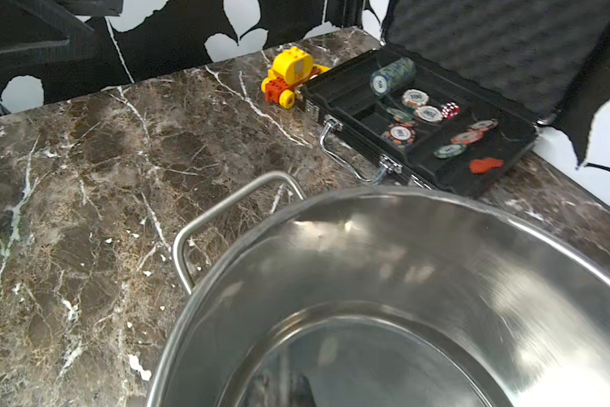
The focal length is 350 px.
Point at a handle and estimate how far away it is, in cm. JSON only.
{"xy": [332, 125], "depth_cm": 50.5}
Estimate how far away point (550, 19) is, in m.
0.436
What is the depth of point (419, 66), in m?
0.580
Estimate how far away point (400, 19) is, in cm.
59.8
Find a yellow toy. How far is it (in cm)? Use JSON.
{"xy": [294, 68], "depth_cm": 55.7}
